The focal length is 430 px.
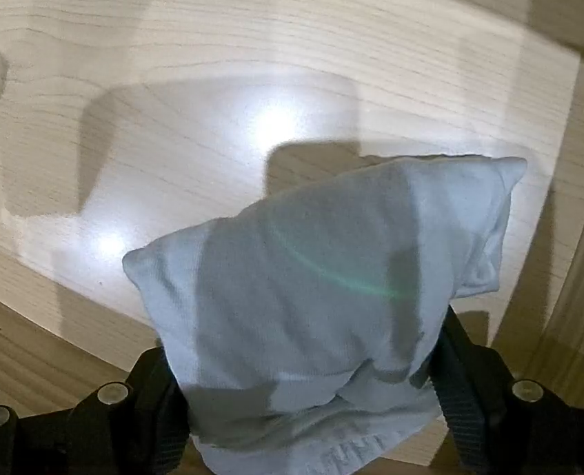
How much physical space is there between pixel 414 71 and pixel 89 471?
122mm

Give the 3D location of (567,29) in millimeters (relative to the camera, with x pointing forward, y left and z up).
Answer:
(101, -86, 64)

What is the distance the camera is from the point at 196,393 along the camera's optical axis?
3.43 inches

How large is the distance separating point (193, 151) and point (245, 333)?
6.0cm

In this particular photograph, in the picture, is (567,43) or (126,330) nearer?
(567,43)

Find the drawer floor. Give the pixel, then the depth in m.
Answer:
(252, 8), 0.113 m

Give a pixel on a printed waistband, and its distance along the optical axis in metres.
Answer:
(321,305), 0.092 metres

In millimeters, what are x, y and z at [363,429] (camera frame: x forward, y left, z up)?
(103, -18, -51)

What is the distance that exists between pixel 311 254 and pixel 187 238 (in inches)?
1.07

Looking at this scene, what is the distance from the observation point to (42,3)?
0.396 ft

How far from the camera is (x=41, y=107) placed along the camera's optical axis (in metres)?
0.127

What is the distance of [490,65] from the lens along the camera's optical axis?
4.21 inches

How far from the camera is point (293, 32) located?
11.3 centimetres

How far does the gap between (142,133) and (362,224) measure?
7.5 centimetres

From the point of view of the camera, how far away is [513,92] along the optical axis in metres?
0.107

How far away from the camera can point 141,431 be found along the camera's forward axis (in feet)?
0.239

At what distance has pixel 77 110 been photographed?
4.93 inches
